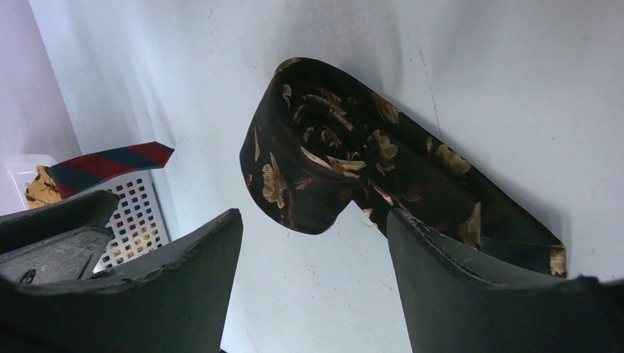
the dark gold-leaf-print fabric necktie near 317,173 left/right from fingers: right: 0.2cm
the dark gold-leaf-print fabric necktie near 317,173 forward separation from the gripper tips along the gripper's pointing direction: 1.8cm
